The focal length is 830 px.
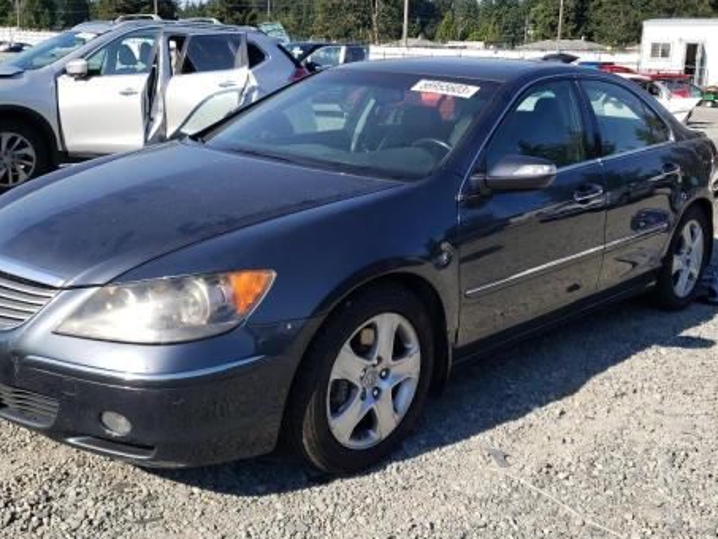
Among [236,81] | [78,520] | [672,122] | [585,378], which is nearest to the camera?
[78,520]

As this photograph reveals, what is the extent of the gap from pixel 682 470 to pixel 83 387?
2.33 m

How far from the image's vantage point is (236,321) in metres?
2.72

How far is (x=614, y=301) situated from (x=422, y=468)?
1.93 meters

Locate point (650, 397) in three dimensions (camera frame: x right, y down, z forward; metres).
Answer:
(1.42, 0.62, 4.06)

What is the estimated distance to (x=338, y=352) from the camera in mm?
2979

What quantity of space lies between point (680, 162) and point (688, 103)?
1780cm

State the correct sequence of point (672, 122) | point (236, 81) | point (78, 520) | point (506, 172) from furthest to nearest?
point (236, 81) → point (672, 122) → point (506, 172) → point (78, 520)

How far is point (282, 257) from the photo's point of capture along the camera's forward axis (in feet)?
9.36

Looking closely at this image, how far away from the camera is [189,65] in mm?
8719

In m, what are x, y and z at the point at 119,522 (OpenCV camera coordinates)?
(-0.80, 0.84, 2.85)

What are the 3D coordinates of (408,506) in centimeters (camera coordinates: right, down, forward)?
(18, 85, 303)

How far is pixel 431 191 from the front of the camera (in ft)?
11.1

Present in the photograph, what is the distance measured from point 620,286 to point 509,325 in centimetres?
116

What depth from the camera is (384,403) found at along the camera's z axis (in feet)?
10.6

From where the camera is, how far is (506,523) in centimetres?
296

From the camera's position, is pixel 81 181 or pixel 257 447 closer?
pixel 257 447

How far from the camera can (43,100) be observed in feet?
26.8

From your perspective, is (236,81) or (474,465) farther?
(236,81)

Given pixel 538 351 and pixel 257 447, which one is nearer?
pixel 257 447

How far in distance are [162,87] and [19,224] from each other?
476 cm

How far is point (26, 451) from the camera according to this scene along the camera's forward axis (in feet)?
10.7

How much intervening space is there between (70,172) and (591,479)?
8.65 feet
